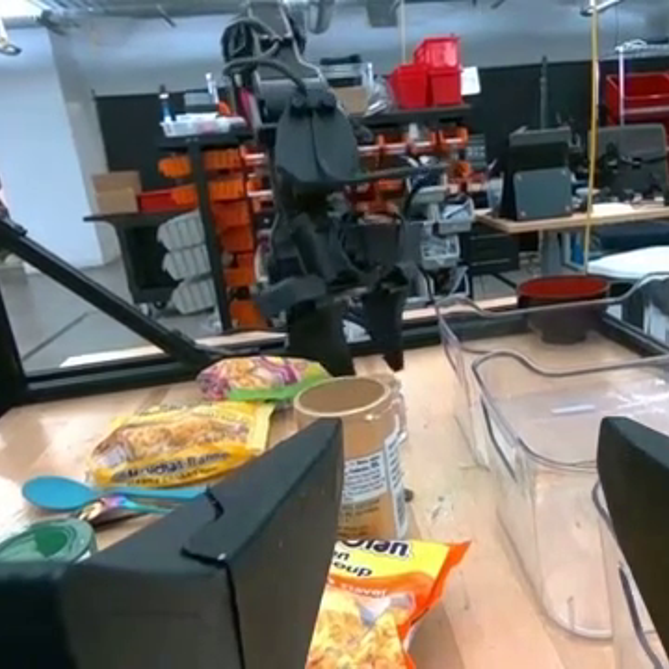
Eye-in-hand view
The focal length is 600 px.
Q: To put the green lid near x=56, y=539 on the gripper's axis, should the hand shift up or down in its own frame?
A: Down.
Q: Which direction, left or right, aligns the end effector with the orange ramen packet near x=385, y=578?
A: Left.
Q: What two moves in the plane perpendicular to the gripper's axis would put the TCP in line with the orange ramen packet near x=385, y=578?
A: 2.5 centimeters left, 16.7 centimeters down.
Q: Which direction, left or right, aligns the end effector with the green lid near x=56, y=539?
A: Left.
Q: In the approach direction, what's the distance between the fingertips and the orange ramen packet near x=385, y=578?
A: About 14.6 centimeters.
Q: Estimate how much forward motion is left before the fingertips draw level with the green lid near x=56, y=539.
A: About 10.5 centimeters.
